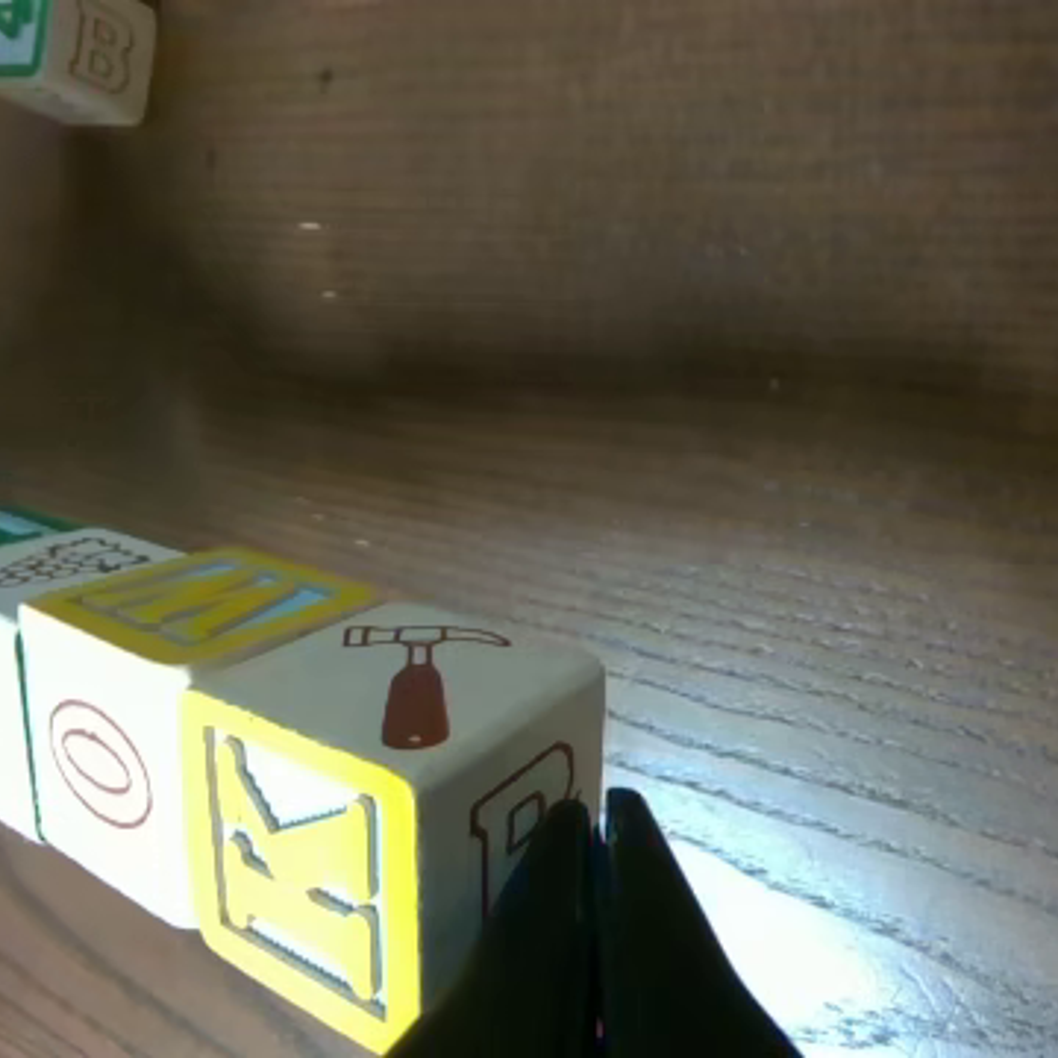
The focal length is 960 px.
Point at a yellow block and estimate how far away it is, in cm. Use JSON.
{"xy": [304, 886], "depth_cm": 8.8}
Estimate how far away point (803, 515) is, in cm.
17.8
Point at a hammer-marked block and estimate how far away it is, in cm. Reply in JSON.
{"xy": [389, 745], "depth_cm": 8.4}
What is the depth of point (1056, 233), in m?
0.160
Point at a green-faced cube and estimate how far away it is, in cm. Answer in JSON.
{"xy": [57, 54], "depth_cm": 21.7}
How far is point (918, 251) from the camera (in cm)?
16.9
